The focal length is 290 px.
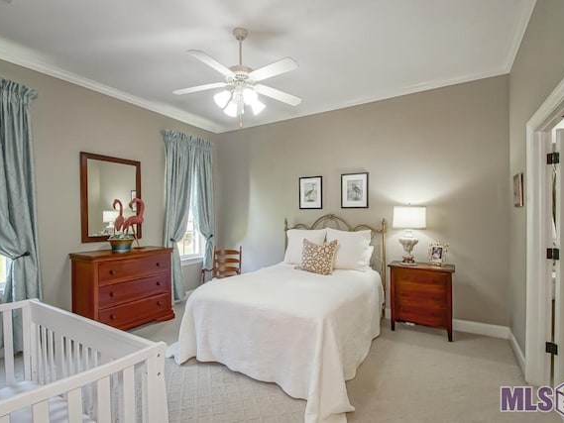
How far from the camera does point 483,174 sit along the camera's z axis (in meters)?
3.28

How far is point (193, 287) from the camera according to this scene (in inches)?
187

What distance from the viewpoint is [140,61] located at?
2.93 meters

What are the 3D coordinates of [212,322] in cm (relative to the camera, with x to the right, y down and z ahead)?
(-61, 98, 254)

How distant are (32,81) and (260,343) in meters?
3.38

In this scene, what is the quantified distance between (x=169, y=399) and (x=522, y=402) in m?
2.57

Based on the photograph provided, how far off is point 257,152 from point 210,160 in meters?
0.86

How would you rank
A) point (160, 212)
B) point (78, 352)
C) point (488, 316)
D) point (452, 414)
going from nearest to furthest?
point (78, 352)
point (452, 414)
point (488, 316)
point (160, 212)

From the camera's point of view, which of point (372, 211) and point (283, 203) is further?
point (283, 203)

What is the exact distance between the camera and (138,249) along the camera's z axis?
3.59 m

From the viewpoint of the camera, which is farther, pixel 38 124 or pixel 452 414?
pixel 38 124

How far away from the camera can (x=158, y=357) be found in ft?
3.91

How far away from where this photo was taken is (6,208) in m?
2.63

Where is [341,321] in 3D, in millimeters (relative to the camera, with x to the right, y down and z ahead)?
(456, 848, 2245)

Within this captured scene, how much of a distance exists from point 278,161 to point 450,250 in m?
2.69

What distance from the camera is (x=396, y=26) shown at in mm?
2429

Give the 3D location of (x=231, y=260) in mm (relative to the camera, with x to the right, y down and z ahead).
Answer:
(-798, 764, 4537)

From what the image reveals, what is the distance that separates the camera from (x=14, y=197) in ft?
8.78

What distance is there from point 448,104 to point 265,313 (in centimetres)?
316

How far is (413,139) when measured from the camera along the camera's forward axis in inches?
143

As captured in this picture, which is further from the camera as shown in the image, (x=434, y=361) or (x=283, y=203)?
(x=283, y=203)

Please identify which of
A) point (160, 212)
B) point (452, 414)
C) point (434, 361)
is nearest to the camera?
point (452, 414)

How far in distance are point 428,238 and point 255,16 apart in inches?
118
